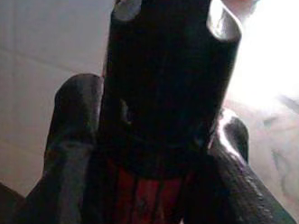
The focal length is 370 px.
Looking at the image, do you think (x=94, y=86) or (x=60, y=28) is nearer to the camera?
(x=94, y=86)

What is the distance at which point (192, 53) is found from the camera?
0.201ft

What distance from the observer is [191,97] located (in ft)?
0.211

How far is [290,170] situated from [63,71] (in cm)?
102.0

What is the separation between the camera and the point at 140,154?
0.071 metres

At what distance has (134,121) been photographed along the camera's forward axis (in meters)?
0.068

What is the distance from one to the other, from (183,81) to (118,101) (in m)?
0.013

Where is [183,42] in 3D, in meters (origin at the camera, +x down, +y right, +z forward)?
(-0.011, 0.005, 0.061)

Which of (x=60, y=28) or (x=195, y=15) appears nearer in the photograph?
(x=195, y=15)

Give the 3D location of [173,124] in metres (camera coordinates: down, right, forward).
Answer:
(0.002, 0.004, 0.067)

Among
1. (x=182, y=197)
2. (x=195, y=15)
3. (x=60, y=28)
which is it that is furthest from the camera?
(x=60, y=28)

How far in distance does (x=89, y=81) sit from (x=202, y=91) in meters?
0.050

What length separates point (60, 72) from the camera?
0.674m

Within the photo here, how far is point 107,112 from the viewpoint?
7.2cm

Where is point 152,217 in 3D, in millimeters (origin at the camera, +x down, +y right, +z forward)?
(23, 1, 81)

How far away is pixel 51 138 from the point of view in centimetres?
9.3

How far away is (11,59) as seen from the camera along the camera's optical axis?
0.687 meters

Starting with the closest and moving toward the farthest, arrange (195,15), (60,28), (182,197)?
(195,15), (182,197), (60,28)

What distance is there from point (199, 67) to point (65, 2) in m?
0.578

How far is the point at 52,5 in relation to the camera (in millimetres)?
603

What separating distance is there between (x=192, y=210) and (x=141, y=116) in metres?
0.030
